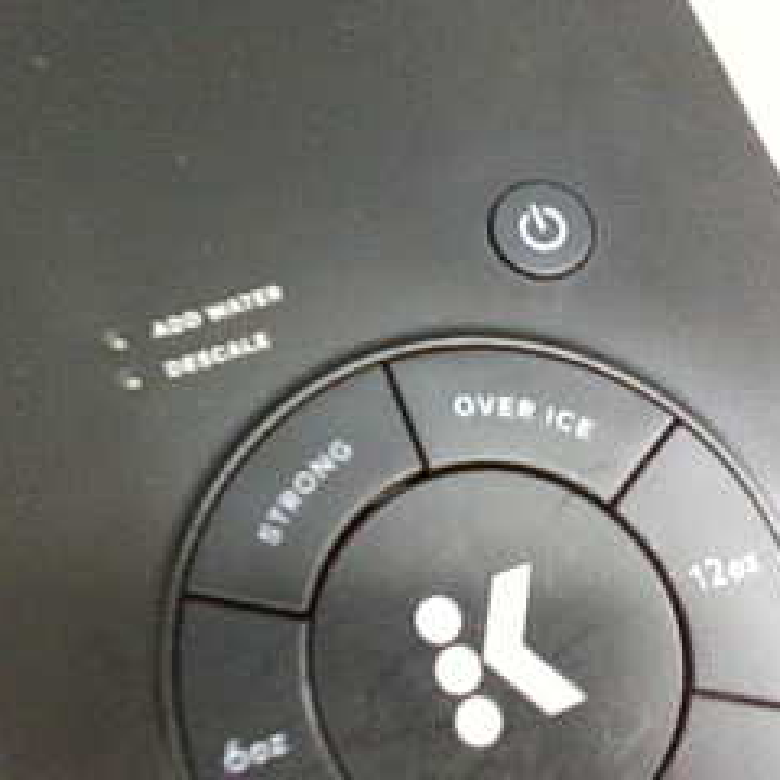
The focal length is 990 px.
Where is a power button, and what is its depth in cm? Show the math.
Location: (544, 235)
Edges: (492, 230), (593, 230)
Apparent span = 593 − 492 = 101 px
True span ≈ 1.2 cm
Distance from the camera = focal length × true span ÷ apparent span = 990 × 1.2 ÷ 101 = 11.8 cm
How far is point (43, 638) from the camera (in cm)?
10.1
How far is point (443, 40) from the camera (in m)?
0.121
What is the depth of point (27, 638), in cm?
10.1
